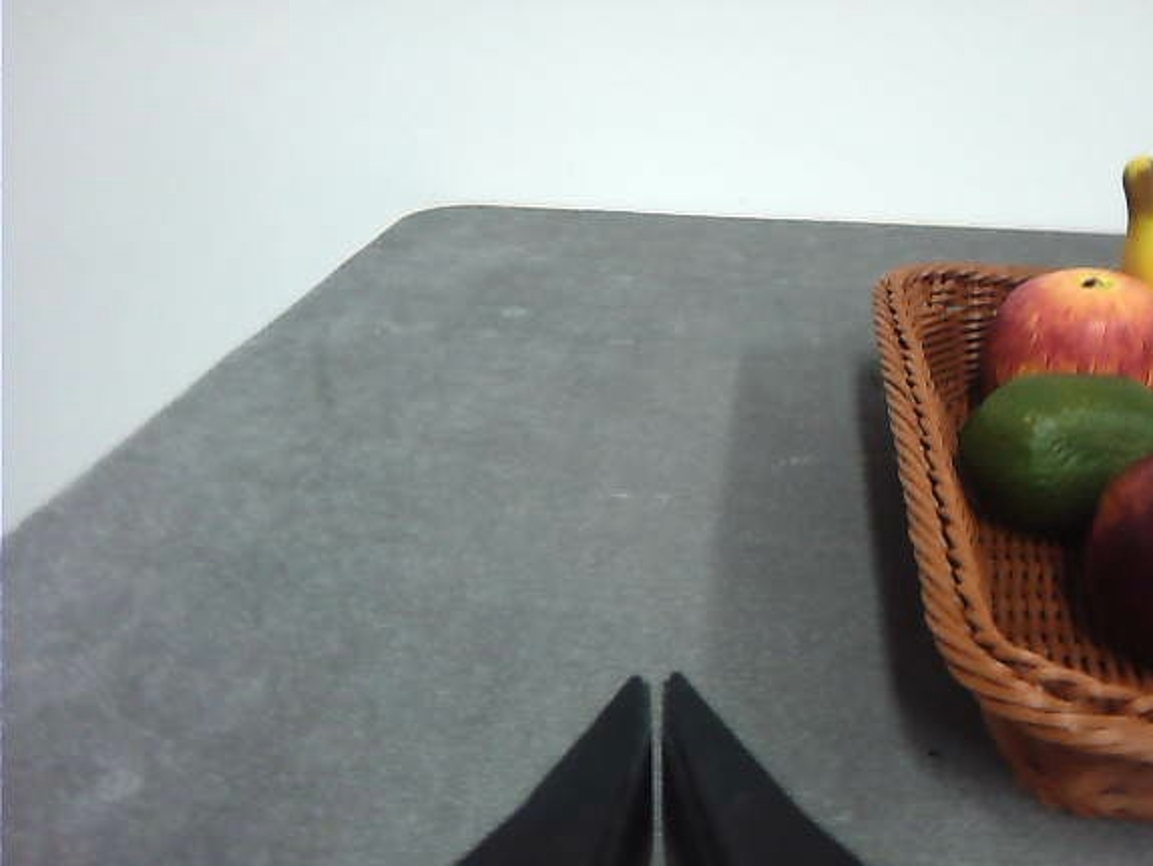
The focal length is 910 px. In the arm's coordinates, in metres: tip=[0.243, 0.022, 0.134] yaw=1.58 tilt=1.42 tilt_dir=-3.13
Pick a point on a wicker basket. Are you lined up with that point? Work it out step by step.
Wicker basket: at (947, 583)
Going straight down, the gripper lands: below the picture
Offset right in the picture ≈ 0.075 m
Offset up in the picture ≈ 0.101 m
Picture right, in the arm's axes = (cos(yaw), sin(yaw)) = (cos(1.58), sin(1.58)) = (-0.009, 1.000)
Picture up, in the arm's axes = (-sin(yaw), cos(yaw)) = (-1.000, -0.009)
Move = offset right × picture right + offset up × picture up = 0.075 × (-0.009, 1.000) + 0.101 × (-1.000, -0.009) = (-0.102, 0.074) m
New position = tip + move = (0.243, 0.022) + (-0.102, 0.074) = (0.141, 0.096) m
Length of the move = √((-0.102)² + 0.074²) = 0.126 m
Lined up (within 0.02 m)? 0.126 ≥ 0.02, so no
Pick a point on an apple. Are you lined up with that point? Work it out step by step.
Apple: at (1079, 326)
Going straight down, the gripper lands: below the picture
Offset right in the picture ≈ 0.162 m
Offset up in the picture ≈ 0.247 m
Picture right, in the arm's axes = (cos(yaw), sin(yaw)) = (cos(1.58), sin(1.58)) = (-0.009, 1.000)
Picture up, in the arm's axes = (-sin(yaw), cos(yaw)) = (-1.000, -0.009)
Move = offset right × picture right + offset up × picture up = 0.162 × (-0.009, 1.000) + 0.247 × (-1.000, -0.009) = (-0.248, 0.160) m
New position = tip + move = (0.243, 0.022) + (-0.248, 0.160) = (-0.005, 0.182) m
Length of the move = √((-0.248)² + 0.160²) = 0.295 m
Lined up (within 0.02 m)? 0.295 ≥ 0.02, so no
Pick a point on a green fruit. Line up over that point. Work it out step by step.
Green fruit: at (1071, 447)
Going straight down, the gripper lands: below the picture
Offset right in the picture ≈ 0.140 m
Offset up in the picture ≈ 0.184 m
Picture right, in the arm's axes = (cos(yaw), sin(yaw)) = (cos(1.58), sin(1.58)) = (-0.009, 1.000)
Picture up, in the arm's axes = (-sin(yaw), cos(yaw)) = (-1.000, -0.009)
Move = offset right × picture right + offset up × picture up = 0.140 × (-0.009, 1.000) + 0.184 × (-1.000, -0.009) = (-0.185, 0.138) m
New position = tip + move = (0.243, 0.022) + (-0.185, 0.138) = (0.058, 0.160) m
Length of the move = √((-0.185)² + 0.138²) = 0.231 m
Lined up before moving (within 0.02 m)? 0.231 ≥ 0.02, so no
